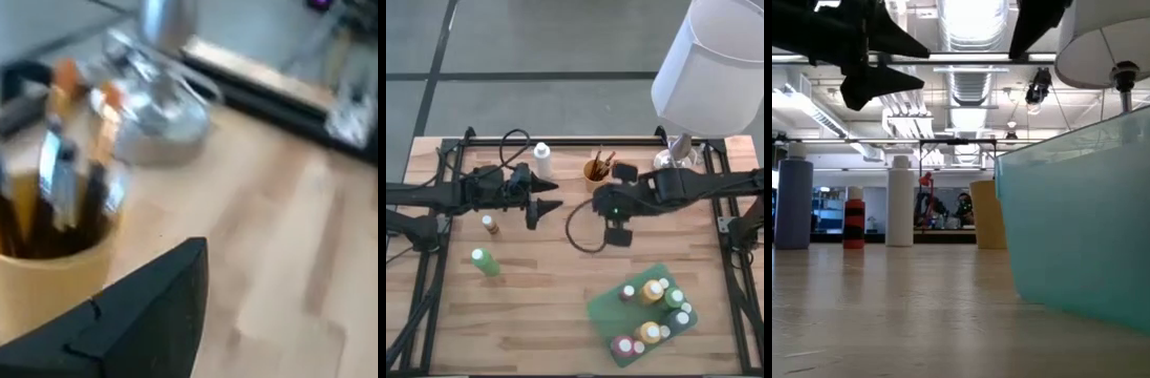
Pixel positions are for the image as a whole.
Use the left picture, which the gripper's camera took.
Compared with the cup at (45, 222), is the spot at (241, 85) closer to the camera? no
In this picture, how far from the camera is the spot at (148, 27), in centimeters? ~47.1 cm
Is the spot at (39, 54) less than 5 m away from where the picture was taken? yes
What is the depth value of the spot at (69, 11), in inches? ~116.2 in
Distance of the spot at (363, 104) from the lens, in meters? ~0.675 m
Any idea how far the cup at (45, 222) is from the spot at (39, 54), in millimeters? ~2344 mm
